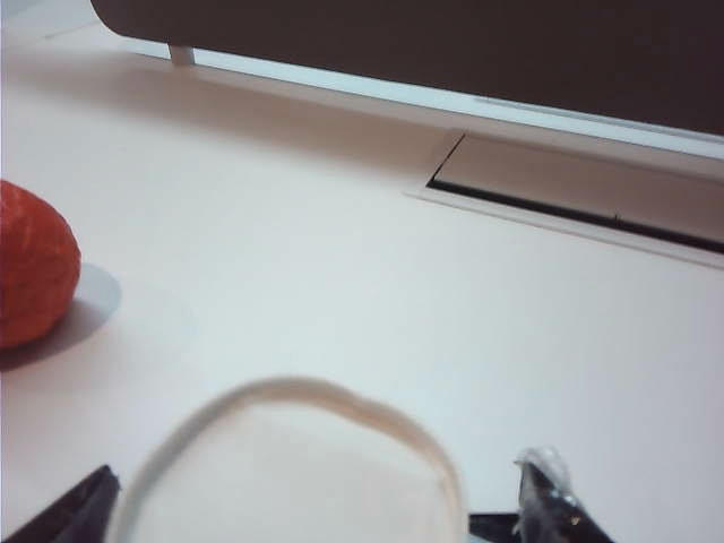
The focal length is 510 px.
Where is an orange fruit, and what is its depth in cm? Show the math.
Location: (39, 248)
Edge pixels: (40, 199), (40, 336)
Apparent size = 336 - 199 = 137 px
True size: about 5.8 cm
Depth = focal length * true size / apparent size = 510 * 5.8 / 137 = 21.6 cm
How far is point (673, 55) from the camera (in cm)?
35.4
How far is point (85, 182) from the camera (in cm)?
34.9
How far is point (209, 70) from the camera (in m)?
0.529
